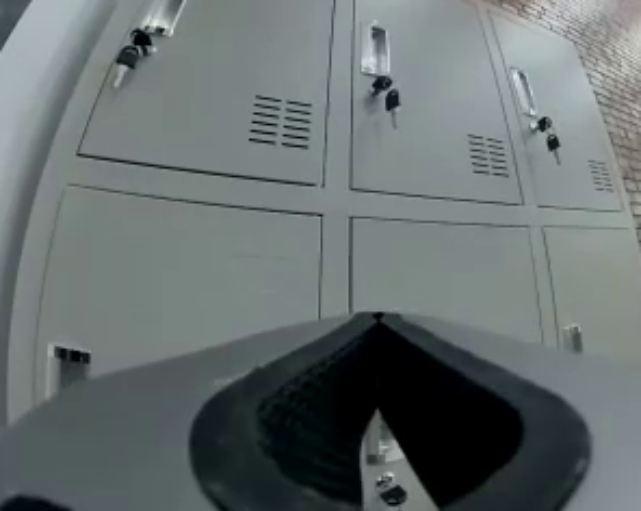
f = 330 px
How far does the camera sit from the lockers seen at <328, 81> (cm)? 36.1
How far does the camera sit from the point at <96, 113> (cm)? 29.6
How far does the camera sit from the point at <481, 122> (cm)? 40.8
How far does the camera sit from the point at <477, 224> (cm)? 38.1
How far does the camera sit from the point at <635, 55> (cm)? 140.8
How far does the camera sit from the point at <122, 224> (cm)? 29.4
